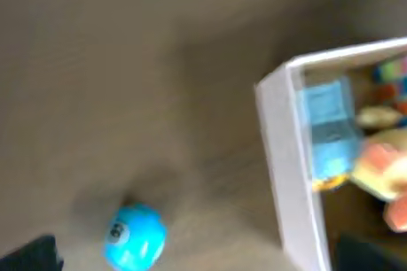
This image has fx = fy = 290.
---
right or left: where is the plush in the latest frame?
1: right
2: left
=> 1: right
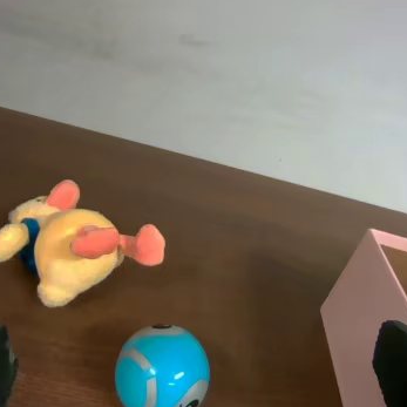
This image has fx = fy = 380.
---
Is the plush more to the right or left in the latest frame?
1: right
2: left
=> 2: left
